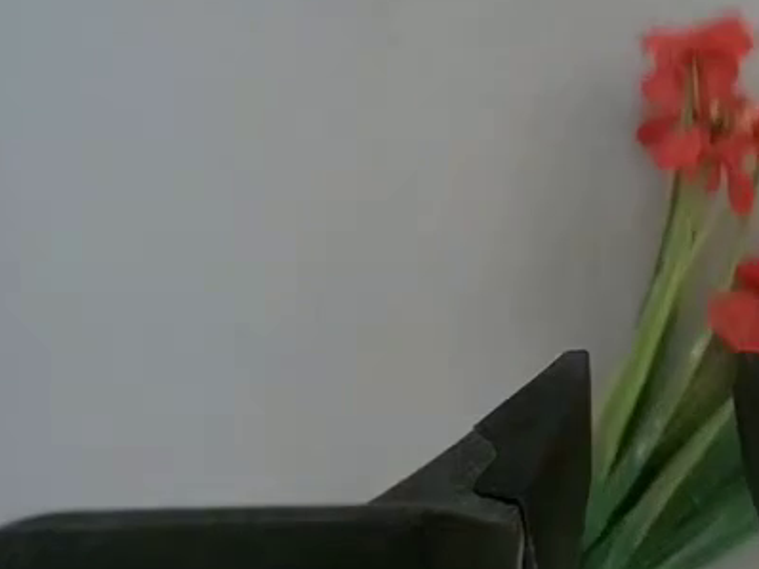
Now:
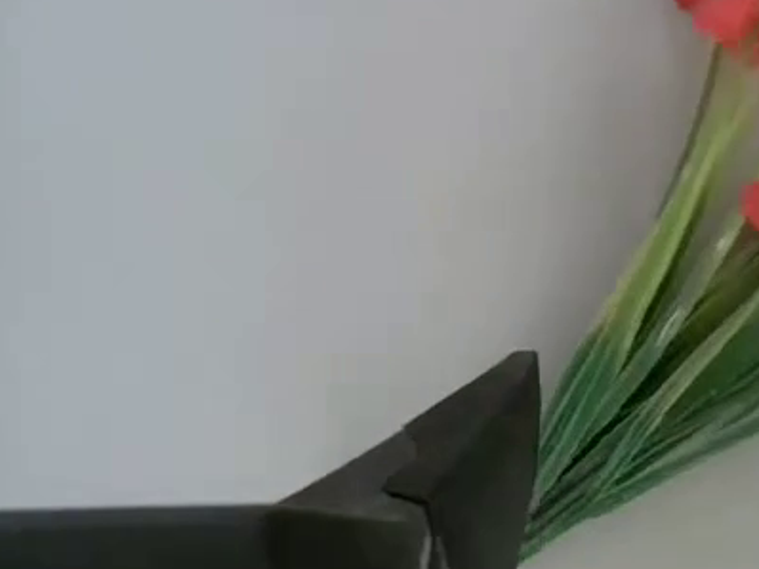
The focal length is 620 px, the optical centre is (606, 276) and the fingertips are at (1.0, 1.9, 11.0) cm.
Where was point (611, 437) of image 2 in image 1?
[599, 554]
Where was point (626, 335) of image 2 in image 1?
[610, 446]
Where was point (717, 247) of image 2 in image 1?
[692, 354]
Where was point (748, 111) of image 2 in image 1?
[709, 228]
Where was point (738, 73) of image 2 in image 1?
[698, 194]
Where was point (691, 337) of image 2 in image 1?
[673, 444]
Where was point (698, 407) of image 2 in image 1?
[685, 516]
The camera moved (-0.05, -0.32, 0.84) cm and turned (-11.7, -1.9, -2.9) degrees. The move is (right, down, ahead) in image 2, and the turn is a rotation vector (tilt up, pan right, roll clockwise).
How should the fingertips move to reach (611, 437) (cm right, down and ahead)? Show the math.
Match in image 1: (599, 554)
Lens distortion: small, but the point shifts too little to triangulate reliably
Depth ~ 15.9 cm
Right of the camera = (x - centre x) * depth / focal length = (611 - 606) * 15.9 / 620 = 0.1 cm
Down from the camera = (y - centre y) * depth / focal length = (437 - 276) * 15.9 / 620 = 4.1 cm
Offset = (right, down, depth) - fingertips = (0.1, 4.1, 15.9) - (1.0, 1.9, 11.0) = (-0.9, 2.2, 4.9) cm
If I closed now, would that point be between the fingertips? no
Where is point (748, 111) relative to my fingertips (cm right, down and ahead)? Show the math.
Match in image 1: (709, 228)
Lens distortion: small
Corrected for the turn = (709, 228) rotated by (11.7, 1.9, 2.9) degrees = (740, 102)
Parallax in y = 102 - 111 = -9 px, too small to triangulate
Depth ~ 17.1 cm
Right of the camera = (x - centre x) * depth / focal length = (748 - 606) * 17.1 / 620 = 3.9 cm
Down from the camera = (y - centre y) * depth / focal length = (111 - 276) * 17.1 / 620 = -4.6 cm
Offset = (right, down, depth) - fingertips = (3.9, -4.6, 17.1) - (1.0, 1.9, 11.0) = (2.9, -6.5, 6.1) cm
If I closed now, would that point be between the fingertips? no
